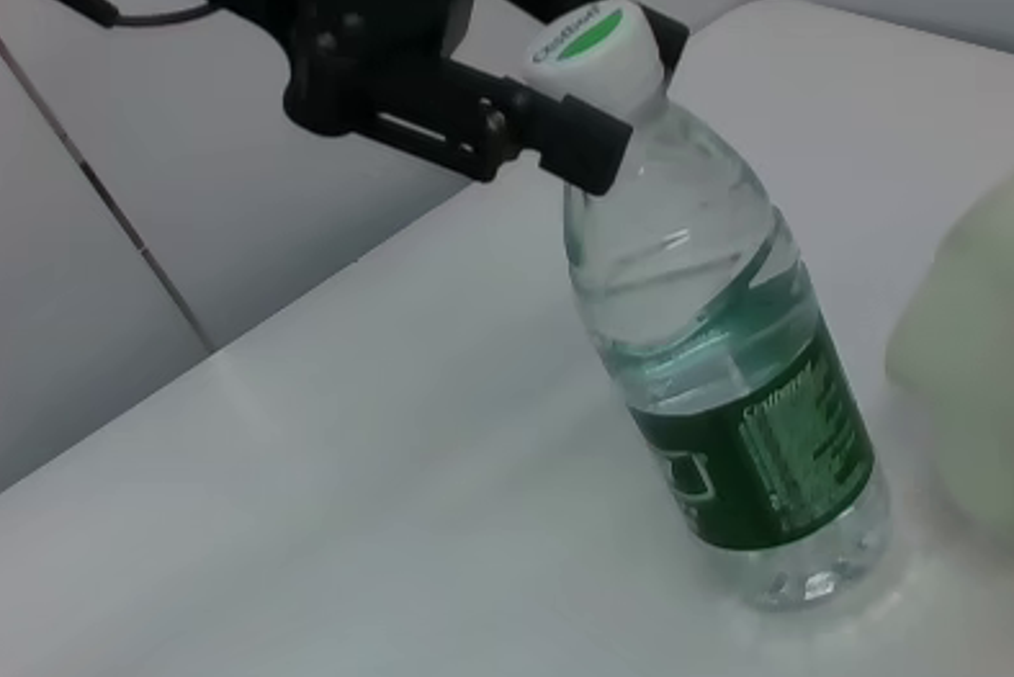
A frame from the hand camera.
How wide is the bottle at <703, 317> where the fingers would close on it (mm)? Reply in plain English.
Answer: The bottle at <703, 317> is approximately 58 mm in width.
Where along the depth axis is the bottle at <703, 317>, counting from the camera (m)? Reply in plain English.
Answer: In camera coordinates, the bottle at <703, 317> has a depth of 0.400 m.
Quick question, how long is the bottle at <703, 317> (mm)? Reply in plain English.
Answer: In real life, the bottle at <703, 317> is about 177 mm long.
